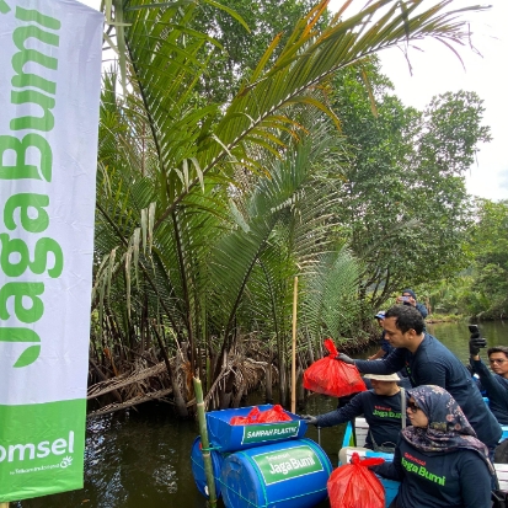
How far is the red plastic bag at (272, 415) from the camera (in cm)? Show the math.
Endpoints: (256, 420), (290, 416)
True size ≈ 28.9 cm
Size in the image = √((290 − 256)² + (420 − 416)²) = 34 px
Focal length ≈ 440 px
Distance = focal length × true size / size in the image = 440 × 28.9 / 34 = 374.0 cm
